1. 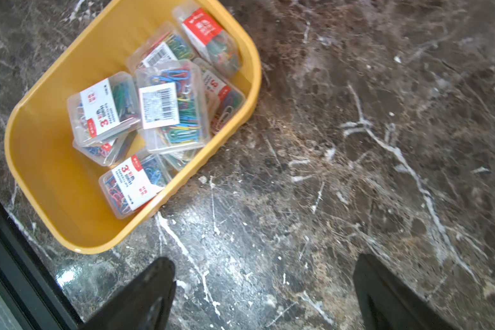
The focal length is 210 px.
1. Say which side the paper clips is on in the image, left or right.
left
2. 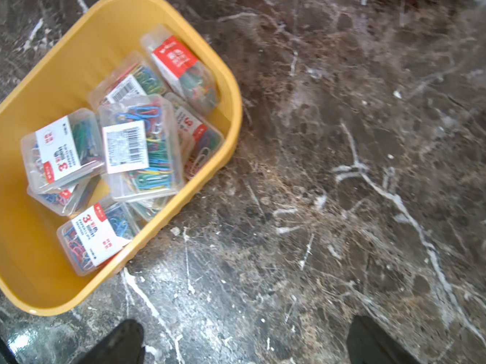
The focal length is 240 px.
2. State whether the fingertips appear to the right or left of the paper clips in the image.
right
